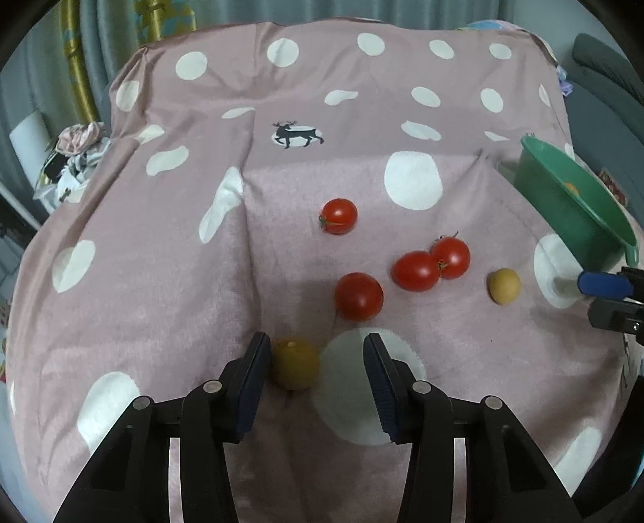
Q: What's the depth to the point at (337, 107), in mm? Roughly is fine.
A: 391
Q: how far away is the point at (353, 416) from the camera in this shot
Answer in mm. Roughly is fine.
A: 115
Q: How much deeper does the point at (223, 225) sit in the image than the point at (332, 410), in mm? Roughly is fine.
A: 46
